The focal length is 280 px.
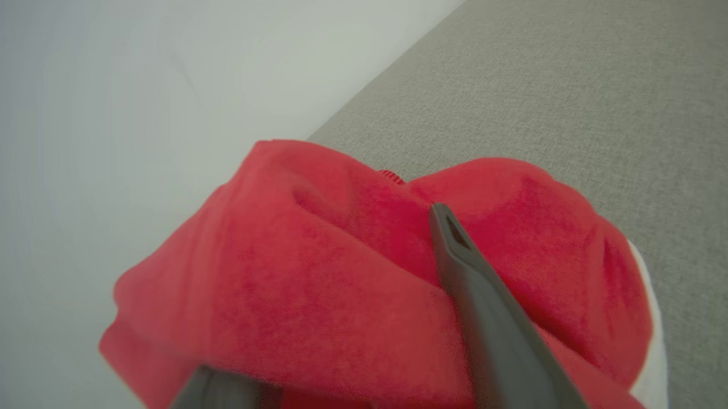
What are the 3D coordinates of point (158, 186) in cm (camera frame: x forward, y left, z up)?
(33.0, 24.6, 1.8)

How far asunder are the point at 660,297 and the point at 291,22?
416 mm

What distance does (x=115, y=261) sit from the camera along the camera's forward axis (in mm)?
333

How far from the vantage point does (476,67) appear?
11.18 inches

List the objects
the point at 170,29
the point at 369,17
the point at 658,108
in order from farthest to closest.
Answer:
the point at 369,17 > the point at 170,29 > the point at 658,108

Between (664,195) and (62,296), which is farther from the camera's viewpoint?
(62,296)

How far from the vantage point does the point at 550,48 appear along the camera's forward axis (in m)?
0.257

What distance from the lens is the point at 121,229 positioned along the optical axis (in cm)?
32.3

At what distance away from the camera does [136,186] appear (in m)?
0.314

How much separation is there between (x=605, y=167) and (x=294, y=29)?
0.360 metres

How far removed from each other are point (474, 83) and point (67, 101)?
0.380 m

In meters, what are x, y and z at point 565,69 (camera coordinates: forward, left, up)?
(0.232, -0.169, 0.111)

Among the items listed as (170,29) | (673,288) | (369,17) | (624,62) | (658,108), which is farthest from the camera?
(369,17)

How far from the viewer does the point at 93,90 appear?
0.833ft

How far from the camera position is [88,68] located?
244 mm

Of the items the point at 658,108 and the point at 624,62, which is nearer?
the point at 658,108

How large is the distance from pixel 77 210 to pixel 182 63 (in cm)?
19.3

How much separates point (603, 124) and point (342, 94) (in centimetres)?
33.3

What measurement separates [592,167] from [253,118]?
35.9cm

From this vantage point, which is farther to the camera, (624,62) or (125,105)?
(125,105)

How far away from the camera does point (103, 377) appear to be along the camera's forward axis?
38.6 centimetres

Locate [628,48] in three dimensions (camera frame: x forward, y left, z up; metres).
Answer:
(0.219, -0.216, 0.125)

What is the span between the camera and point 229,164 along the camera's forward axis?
37.1 cm
